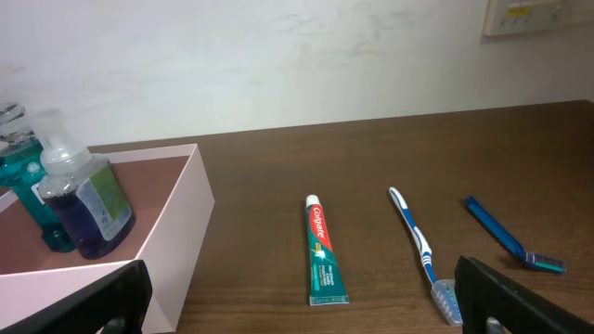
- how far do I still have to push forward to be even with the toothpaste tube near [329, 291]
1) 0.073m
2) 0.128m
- 2) 0.128m
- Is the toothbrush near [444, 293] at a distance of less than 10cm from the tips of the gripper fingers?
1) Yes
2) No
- 1) Yes
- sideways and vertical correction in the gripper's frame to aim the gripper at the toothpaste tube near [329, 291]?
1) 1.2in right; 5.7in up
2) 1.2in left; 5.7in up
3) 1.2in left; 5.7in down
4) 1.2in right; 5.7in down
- 4) 1.2in right; 5.7in down
